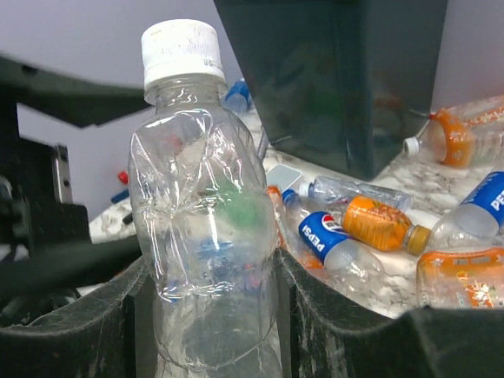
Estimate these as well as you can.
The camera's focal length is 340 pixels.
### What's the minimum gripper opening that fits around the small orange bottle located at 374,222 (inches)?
2.5 inches

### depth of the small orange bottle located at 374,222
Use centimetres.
48.2 centimetres

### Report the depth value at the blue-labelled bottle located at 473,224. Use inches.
16.9 inches

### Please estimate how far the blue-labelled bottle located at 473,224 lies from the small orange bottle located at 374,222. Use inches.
4.6 inches

